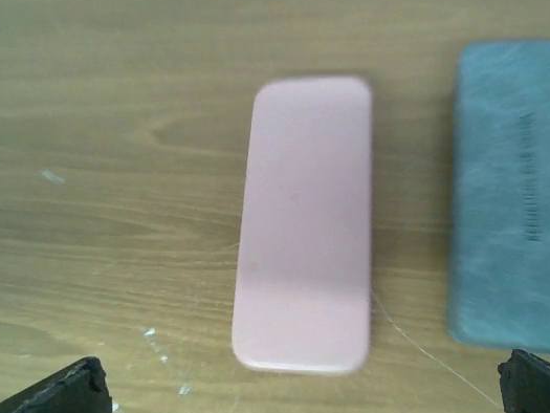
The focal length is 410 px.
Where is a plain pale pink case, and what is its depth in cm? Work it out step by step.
Pixel: (305, 245)
Edges: (300, 372), (306, 78)
Apparent size = √((306 - 300)² + (372 - 78)²) = 294 px
True size ≈ 16.1 cm
Distance from the camera = focal length · true size / apparent size = 410 · 16.1 / 294 = 22.5 cm
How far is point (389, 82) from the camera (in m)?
0.262
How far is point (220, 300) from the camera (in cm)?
24.1
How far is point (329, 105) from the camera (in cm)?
22.9
